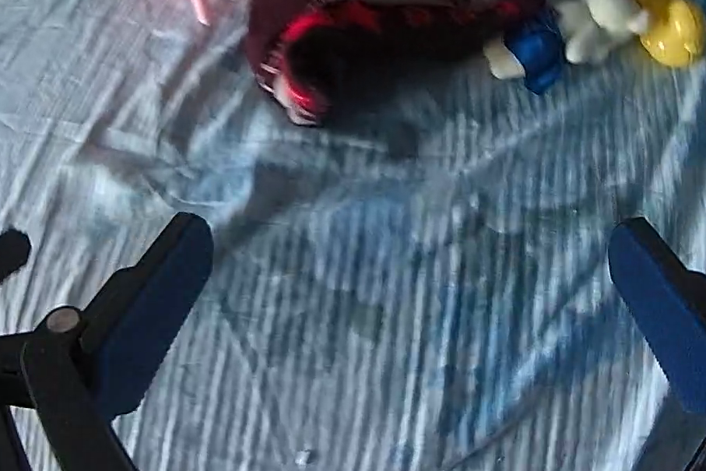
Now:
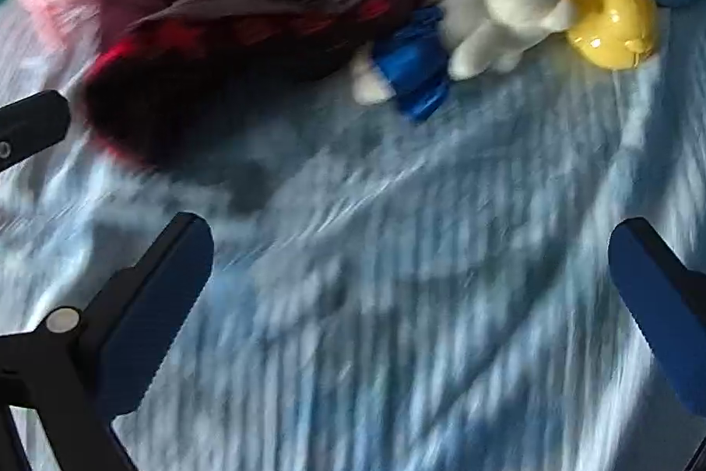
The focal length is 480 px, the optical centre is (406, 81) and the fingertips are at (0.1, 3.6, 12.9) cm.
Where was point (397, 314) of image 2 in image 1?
[523, 234]
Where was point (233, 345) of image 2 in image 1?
[387, 263]
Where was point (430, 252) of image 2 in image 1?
[546, 190]
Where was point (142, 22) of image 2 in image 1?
[326, 2]
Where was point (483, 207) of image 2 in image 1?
[584, 159]
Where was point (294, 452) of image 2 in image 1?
[436, 353]
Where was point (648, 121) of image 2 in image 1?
[697, 105]
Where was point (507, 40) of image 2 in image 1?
[602, 38]
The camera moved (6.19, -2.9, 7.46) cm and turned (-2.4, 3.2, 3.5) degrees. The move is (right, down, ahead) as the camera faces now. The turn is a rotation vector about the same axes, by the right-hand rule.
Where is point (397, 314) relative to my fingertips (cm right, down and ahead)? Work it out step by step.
Same point in image 1: (523, 234)
Lens distortion: too large to triangulate
Estimated depth ≈ 19.4 cm
Right of the camera ≈ -0.4 cm
Down from the camera ≈ 10.3 cm
From the fingertips = (right, down, depth) - fingertips = (-0.4, 10.3, 19.4) - (0.1, 3.6, 12.9) = (-0.5, 6.7, 6.5) cm
If I closed now, would that point be between the fingertips? no
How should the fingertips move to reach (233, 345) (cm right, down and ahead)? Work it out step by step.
Same point in image 1: (387, 263)
Lens distortion: too large to triangulate
Estimated depth ≈ 18.9 cm
Right of the camera ≈ -8.1 cm
Down from the camera ≈ 12.3 cm
From the fingertips = (right, down, depth) - fingertips = (-8.1, 12.3, 18.9) - (0.1, 3.6, 12.9) = (-8.2, 8.7, 6.0) cm
If I closed now, would that point be between the fingertips? no
